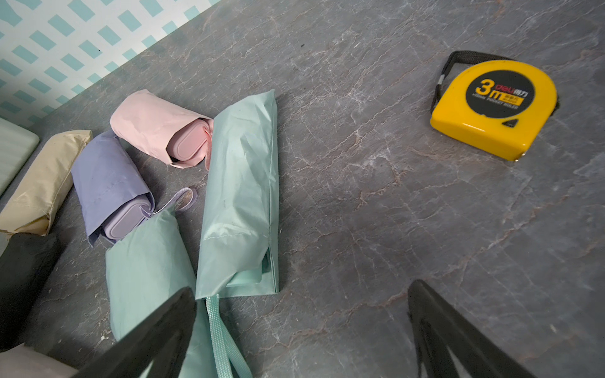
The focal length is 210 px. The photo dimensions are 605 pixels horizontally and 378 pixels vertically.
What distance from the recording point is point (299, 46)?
10.78 inches

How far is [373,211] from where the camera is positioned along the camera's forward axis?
0.167m

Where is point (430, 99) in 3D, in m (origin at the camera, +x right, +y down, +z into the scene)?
(0.116, -0.068, 0.184)

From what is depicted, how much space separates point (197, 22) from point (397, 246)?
50.2cm

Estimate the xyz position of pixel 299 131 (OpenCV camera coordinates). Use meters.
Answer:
(0.002, -0.050, 0.223)

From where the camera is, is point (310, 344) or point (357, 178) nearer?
point (310, 344)

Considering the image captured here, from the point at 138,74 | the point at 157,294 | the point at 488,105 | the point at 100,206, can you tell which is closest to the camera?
the point at 488,105

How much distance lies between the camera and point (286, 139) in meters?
0.225

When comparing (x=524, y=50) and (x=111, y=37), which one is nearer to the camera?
(x=524, y=50)

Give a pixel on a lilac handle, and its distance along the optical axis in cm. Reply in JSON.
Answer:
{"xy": [125, 219], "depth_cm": 24.3}

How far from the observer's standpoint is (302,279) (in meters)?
0.168

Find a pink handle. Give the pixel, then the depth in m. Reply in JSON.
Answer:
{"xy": [189, 144], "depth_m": 0.248}

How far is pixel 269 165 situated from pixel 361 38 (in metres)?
0.176

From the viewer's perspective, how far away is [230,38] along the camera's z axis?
34.4cm

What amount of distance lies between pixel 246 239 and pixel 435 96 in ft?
0.581

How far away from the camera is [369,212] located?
0.168 m

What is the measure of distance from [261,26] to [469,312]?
0.390 m

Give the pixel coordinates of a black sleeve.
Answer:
[25,278]

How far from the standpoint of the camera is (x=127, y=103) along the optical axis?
0.992 feet

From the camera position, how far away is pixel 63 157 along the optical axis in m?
0.347
